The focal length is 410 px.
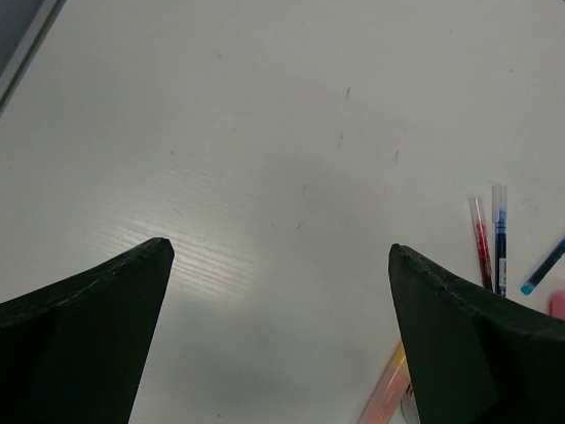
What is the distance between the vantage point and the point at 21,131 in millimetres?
364

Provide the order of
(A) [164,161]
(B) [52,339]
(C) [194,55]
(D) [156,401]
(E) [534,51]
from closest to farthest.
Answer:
1. (B) [52,339]
2. (D) [156,401]
3. (A) [164,161]
4. (C) [194,55]
5. (E) [534,51]

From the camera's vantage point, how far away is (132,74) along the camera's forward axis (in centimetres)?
39.4

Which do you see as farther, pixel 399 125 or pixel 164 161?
pixel 399 125

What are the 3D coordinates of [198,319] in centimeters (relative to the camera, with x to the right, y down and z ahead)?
(-7.4, 9.6, 36.1)

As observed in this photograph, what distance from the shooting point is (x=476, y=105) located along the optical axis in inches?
18.34

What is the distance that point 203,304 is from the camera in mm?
364

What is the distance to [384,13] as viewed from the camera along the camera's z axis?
0.468m

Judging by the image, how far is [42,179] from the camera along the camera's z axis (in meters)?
0.359

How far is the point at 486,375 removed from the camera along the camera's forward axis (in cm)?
7.4

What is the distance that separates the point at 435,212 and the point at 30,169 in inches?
15.50

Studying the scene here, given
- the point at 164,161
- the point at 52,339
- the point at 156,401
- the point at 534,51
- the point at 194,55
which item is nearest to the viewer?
the point at 52,339

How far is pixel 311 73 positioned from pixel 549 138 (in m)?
0.303

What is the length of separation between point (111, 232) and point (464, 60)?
43.9 centimetres

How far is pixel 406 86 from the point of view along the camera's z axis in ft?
1.483

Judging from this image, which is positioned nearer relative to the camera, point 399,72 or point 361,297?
point 361,297

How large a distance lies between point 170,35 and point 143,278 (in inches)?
13.95

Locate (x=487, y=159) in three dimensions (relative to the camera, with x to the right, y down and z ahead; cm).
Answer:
(23.5, -6.0, 45.4)

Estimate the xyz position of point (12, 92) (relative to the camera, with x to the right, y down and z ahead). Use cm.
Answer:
(-24.6, -10.9, 37.0)

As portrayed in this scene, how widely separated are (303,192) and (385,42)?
0.210 m

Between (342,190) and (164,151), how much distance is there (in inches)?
7.03

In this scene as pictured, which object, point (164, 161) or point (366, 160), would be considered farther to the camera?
point (366, 160)

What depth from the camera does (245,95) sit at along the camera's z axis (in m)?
0.412
